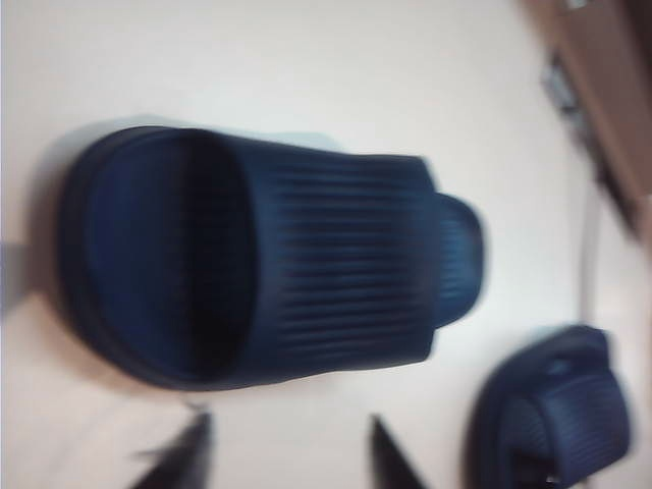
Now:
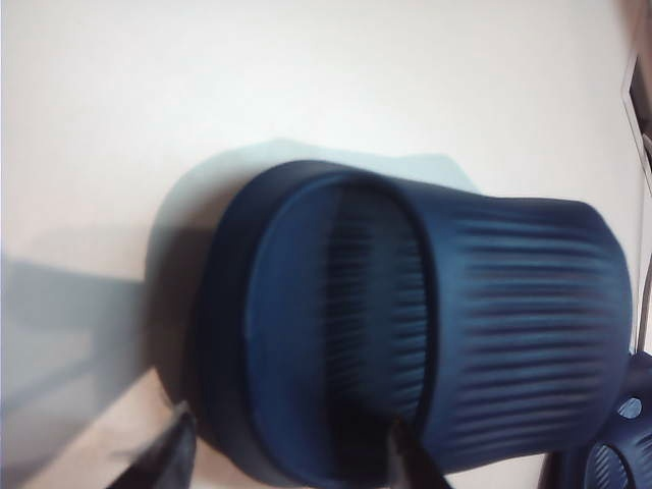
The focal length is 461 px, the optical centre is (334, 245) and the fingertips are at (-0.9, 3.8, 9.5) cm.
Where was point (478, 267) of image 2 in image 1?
[295, 205]
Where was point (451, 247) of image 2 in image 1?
[270, 187]
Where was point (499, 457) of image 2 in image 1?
[331, 367]
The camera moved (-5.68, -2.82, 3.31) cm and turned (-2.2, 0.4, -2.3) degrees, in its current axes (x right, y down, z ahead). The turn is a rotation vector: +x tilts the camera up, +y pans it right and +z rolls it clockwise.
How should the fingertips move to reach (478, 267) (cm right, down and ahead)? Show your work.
Match in image 1: (295, 205)
Lens distortion: small
Corrected for the turn = (295, 205) rotated by (2.2, -0.4, 2.3) degrees = (294, 185)
Parallax in x = 294 - 478 = -184 px
Pixels from centre = 294 - 334 = -40 px
Depth = (focal length · move right - pixels from centre · move ahead) / parallax = (461 · (-5.68) - (-40) · 3.31) / (-184) = (-2618.48 - (-132.4)) / (-184) = -2486.08 / (-184) = 13.5 cm
Right of the camera = (x - centre x) · depth / focal length = (478 - 334) · 13.5 / 461 = 4.2 cm
Down from the camera = (y - centre y) · depth / focal length = (267 - 245) · 13.5 / 461 = 0.6 cm
From the fingertips = (right, down, depth) - fingertips = (4.2, 0.6, 13.5) - (-0.9, 3.8, 9.5) = (5.1, -3.2, 4.0) cm
Between the fingers? no
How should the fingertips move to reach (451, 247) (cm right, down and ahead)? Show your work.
Match in image 1: (270, 187)
Lens distortion: small
Corrected for the turn = (270, 187) rotated by (2.2, -0.4, 2.3) degrees = (269, 166)
Parallax in x = 269 - 451 = -182 px
Pixels from centre = 269 - 334 = -65 px
Depth = (focal length · move right - pixels from centre · move ahead) / parallax = (461 · (-5.68) - (-65) · 3.31) / (-182) = (-2618.48 - (-215.15)) / (-182) = -2403.33 / (-182) = 13.2 cm
Right of the camera = (x - centre x) · depth / focal length = (451 - 334) · 13.2 / 461 = 3.4 cm
Down from the camera = (y - centre y) · depth / focal length = (247 - 245) · 13.2 / 461 = 0.1 cm
From the fingertips = (right, down, depth) - fingertips = (3.4, 0.1, 13.2) - (-0.9, 3.8, 9.5) = (4.3, -3.7, 3.7) cm
Between the fingers? no
